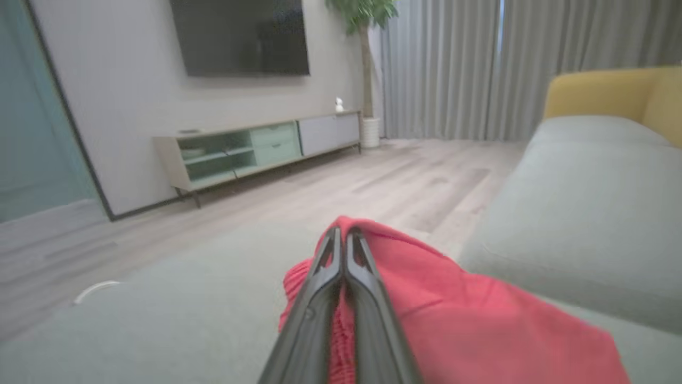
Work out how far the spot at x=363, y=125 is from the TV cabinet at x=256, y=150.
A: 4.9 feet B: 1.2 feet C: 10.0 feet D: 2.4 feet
A

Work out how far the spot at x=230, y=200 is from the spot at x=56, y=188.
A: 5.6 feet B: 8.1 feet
A

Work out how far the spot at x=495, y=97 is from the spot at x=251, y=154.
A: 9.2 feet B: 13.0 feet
A

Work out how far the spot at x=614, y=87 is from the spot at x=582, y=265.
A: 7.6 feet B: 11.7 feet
A

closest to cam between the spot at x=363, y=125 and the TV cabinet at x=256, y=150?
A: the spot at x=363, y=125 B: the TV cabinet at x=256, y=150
B

